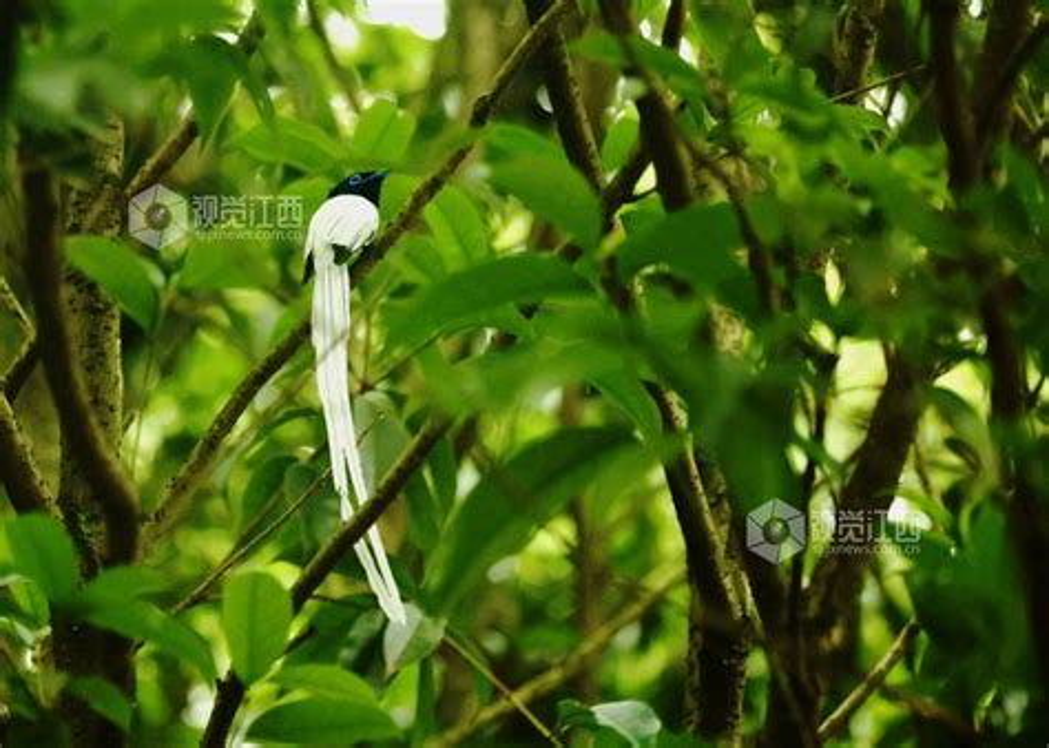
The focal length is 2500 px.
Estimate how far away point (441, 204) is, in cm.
219.8
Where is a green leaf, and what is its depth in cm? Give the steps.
Position in the image: (516, 505)
Opposite edges: (423, 589), (609, 428)
Size in pixels = √((609 - 423)² + (589 - 428)²) = 246 px
Physical size ≈ 15.0 cm
Distance = focal length × physical size / size in pixels = 2500 × 15.0 / 246 = 152.4 cm
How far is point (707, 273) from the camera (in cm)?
163.0
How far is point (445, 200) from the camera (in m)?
2.190
